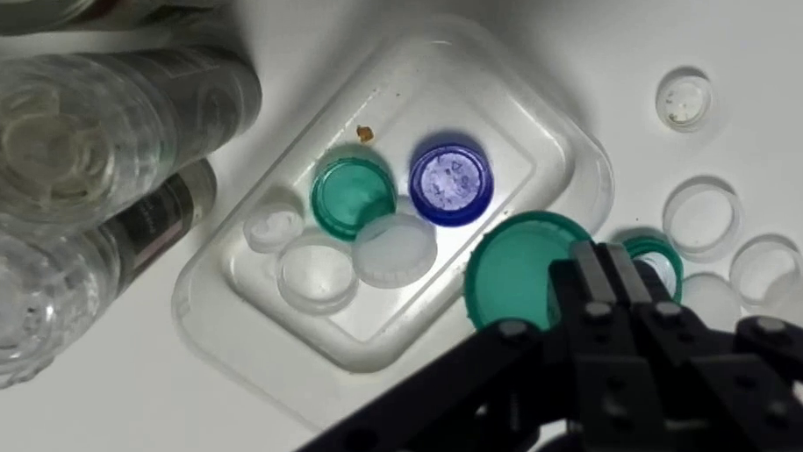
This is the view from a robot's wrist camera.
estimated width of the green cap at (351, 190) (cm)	4.0
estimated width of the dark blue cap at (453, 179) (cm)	3.9
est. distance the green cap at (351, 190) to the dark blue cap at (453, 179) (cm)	4.8
